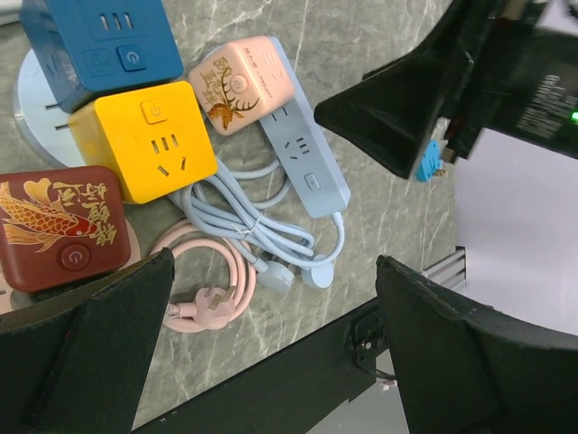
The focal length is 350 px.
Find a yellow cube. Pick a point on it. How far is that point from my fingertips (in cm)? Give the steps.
Where the fingertips would meet: at (273, 261), depth ≈ 14.9 cm
Yellow cube: at (163, 140), depth ≈ 20.3 cm
Forward = object depth - fingertip depth = 20.3 - 14.9 = 5.4 cm
Right of the fingertips ≈ -6.6 cm
Down from the fingertips ≈ -6.3 cm
Distance = √(forward² + right² + down²) = √(5.4² + (-6.6)² + (-6.3)²) = 10.6 cm
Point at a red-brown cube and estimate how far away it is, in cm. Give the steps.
Pixel: (59, 226)
Opposite edges: (60, 169), (69, 281)
Apparent size = √((69 - 60)² + (281 - 169)²) = 112 px
Physical size ≈ 5.6 cm
Depth = focal length × physical size / apparent size = 350 × 5.6 / 112 = 17.5 cm
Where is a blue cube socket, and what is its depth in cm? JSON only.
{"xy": [99, 41], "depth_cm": 17.7}
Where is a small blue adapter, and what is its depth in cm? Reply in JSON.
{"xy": [430, 165], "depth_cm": 58.0}
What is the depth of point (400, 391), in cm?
11.7
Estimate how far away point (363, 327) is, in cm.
48.5
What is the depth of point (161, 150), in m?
0.20
